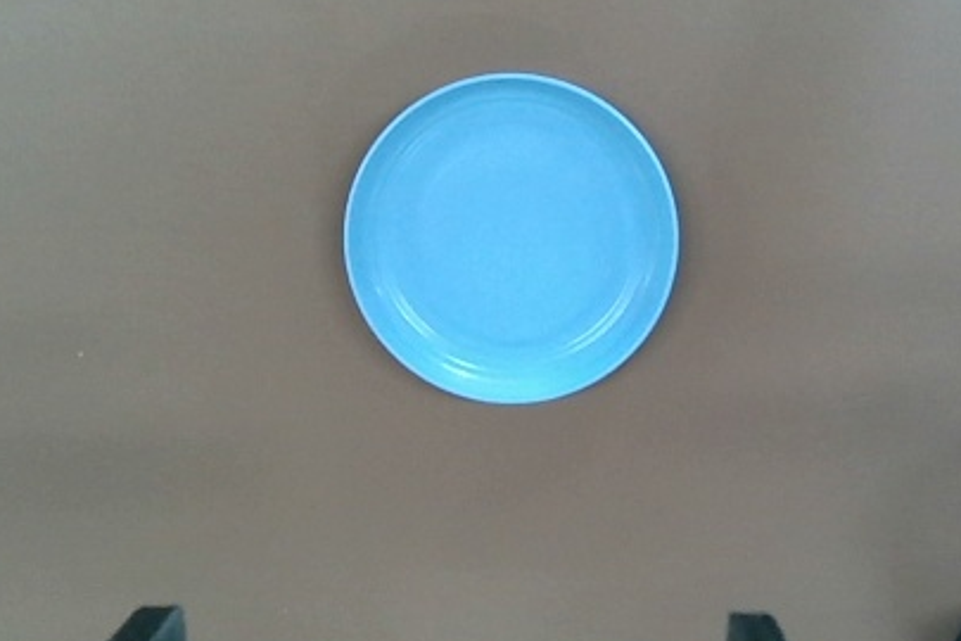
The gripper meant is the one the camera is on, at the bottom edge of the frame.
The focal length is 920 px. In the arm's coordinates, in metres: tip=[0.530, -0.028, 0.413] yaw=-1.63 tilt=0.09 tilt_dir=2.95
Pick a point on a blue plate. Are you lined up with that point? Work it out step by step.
Blue plate: pixel (511, 214)
Spot straight below the gripper: (509, 257)
Gap right in the picture ~ 0.001 m
Gap up in the picture ~ 0.027 m
Picture right, in the arm's axes = (cos(yaw), sin(yaw)) = (cos(-1.63), sin(-1.63)) = (-0.059, -0.998)
Picture up, in the arm's axes = (-sin(yaw), cos(yaw)) = (0.998, -0.059)
Move = gap right * picture right + gap up * picture up = 0.001 * (-0.059, -0.998) + 0.027 * (0.998, -0.059) = (0.027, -0.003) m
New position = tip + move = (0.530, -0.028) + (0.027, -0.003) = (0.557, -0.031) m
Distance to move = sqrt(0.027**2 + (-0.003)**2) = 0.027 m
Lined up (within 0.02 m)? 0.027 >= 0.02, so no
